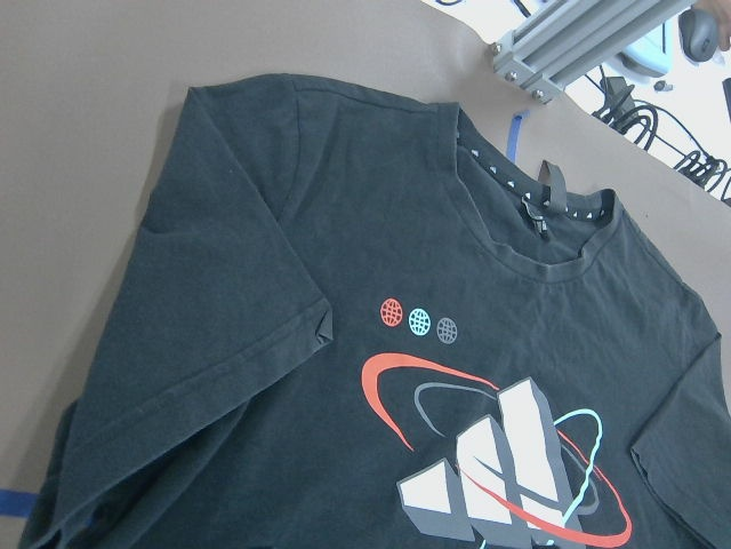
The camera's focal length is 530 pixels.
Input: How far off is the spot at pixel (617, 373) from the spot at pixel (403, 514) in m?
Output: around 0.233 m
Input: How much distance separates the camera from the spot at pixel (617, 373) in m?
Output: around 0.439 m
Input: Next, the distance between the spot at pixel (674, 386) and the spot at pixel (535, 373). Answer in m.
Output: around 0.172 m
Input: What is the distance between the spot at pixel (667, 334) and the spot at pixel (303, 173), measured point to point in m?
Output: around 0.372 m
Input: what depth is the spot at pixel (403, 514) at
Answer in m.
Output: around 0.311 m
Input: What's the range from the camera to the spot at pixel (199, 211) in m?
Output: around 0.288 m
